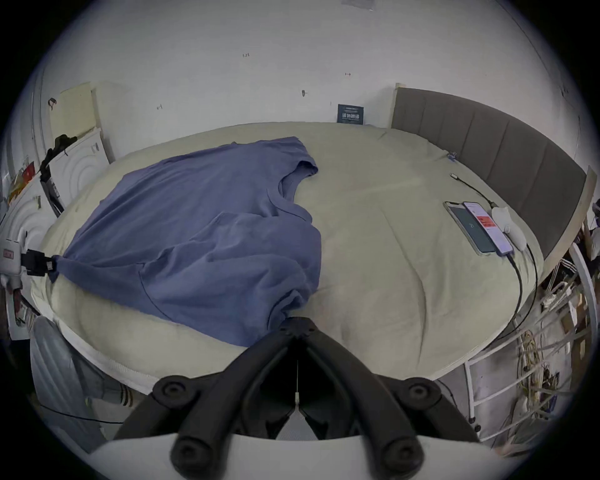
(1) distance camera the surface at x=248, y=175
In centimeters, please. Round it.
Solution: Somewhere near 30 cm.
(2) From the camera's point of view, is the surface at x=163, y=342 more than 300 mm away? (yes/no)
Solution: No
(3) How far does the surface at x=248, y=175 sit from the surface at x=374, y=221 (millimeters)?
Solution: The distance is about 226 mm.
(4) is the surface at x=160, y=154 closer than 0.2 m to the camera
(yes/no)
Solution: No
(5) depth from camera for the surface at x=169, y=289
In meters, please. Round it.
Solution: About 0.14 m.
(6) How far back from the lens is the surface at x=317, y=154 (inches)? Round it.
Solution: Around 16 in.
